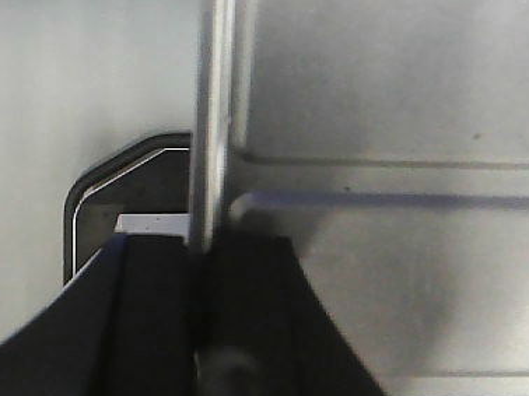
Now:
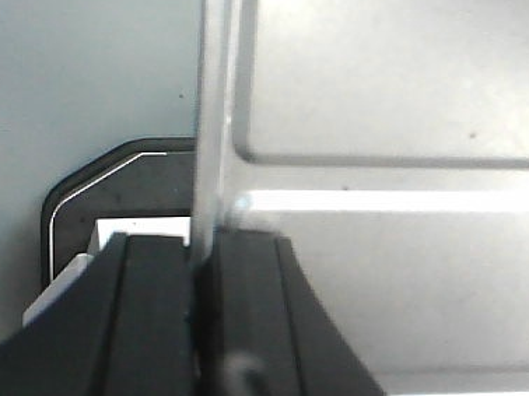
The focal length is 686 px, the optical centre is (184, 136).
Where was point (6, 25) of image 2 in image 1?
[29, 20]
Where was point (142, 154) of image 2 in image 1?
[165, 149]
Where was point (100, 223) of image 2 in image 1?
[122, 218]
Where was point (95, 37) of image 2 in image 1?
[115, 32]
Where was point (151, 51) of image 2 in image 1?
[170, 46]
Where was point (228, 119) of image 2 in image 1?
moved
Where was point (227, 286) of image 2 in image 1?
on the gripper
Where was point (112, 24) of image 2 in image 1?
[132, 20]
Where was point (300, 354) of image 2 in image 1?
on the gripper
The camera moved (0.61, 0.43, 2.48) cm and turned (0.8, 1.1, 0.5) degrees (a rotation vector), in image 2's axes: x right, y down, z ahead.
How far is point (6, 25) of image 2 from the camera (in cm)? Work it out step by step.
Match in image 1: (29, 20)
Lens distortion: small
With the camera's turn undone = (29, 20) rotated by (-0.8, -1.1, -0.5) degrees = (14, 31)
Shift in x = 14 - 6 = 8 px, too small to triangulate
Depth ≈ 98.7 cm
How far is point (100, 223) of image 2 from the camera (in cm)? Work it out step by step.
Match in image 1: (122, 218)
Lens distortion: small
With the camera's turn undone = (122, 218) rotated by (-0.8, -1.1, -0.5) degrees = (109, 228)
Shift in x = 109 - 100 = 9 px, too small to triangulate
Depth ≈ 82.1 cm
